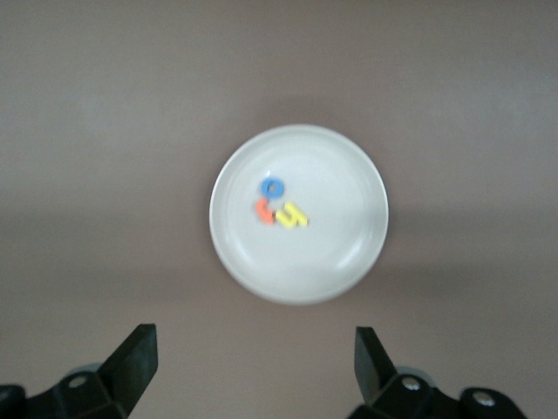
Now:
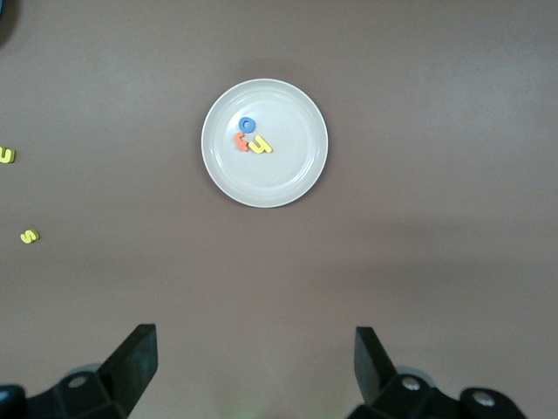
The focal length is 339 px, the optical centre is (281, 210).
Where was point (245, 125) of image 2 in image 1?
[270, 188]
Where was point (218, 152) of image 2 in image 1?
[233, 226]
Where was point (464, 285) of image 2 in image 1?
out of view
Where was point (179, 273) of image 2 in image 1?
[183, 386]
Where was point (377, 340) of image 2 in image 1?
on the gripper
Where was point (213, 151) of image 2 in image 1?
[226, 228]
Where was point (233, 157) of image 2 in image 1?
[253, 233]
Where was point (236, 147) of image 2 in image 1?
[258, 220]
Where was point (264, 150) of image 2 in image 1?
[297, 221]
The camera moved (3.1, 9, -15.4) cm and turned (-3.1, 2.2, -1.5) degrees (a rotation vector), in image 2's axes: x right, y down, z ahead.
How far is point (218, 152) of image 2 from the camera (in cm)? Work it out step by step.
In image 1: (233, 226)
Lens distortion: small
Corrected for the turn = (233, 226) rotated by (3.1, -2.2, 1.5) degrees = (220, 206)
Shift in y = 206 - 152 = 54 px
Pixels from centre = 206 - 210 = -4 px
Depth = (focal length · move down - pixels from centre · move ahead) / shift = (339 · 9 - (-4) · (-15.4)) / 54 = (3051 - 61.6) / 54 = 2989.4 / 54 = 55.4 cm
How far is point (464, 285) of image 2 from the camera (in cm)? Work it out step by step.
In image 1: out of view, so can't triangulate
Depth by eye ≈ 59.4 cm
